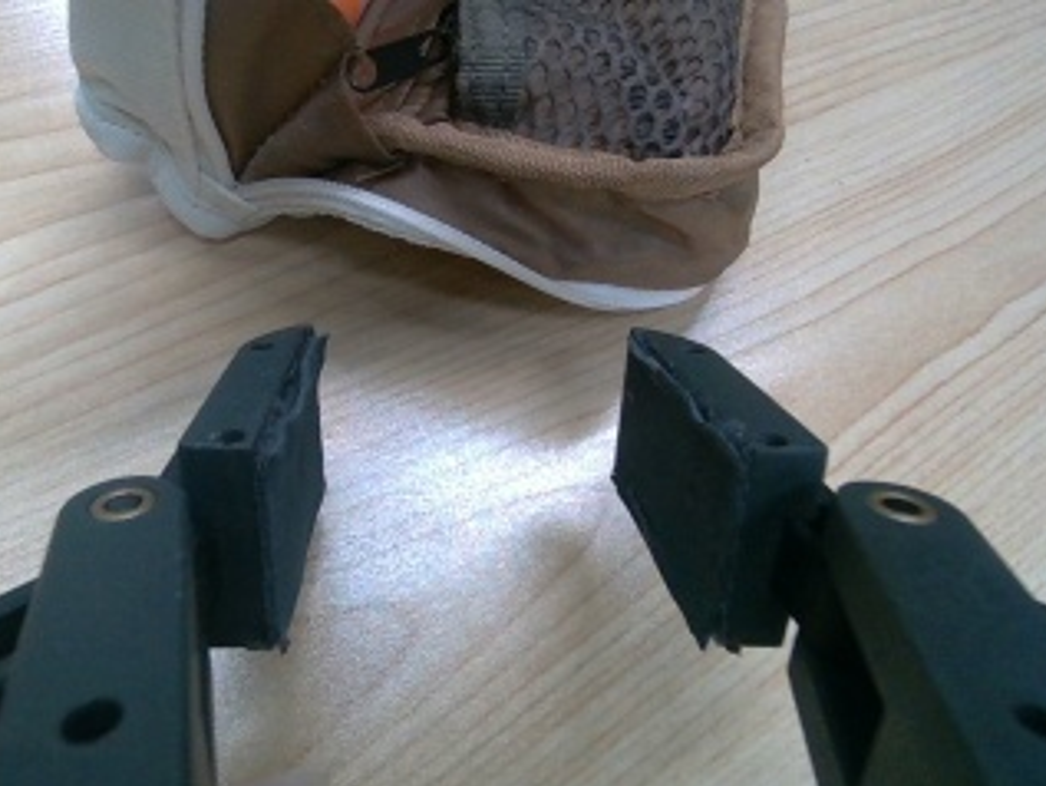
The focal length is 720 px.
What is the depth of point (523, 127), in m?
0.109
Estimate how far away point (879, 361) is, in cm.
14.5
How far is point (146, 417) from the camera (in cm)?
12.1
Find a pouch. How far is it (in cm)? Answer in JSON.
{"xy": [546, 137], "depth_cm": 10.9}
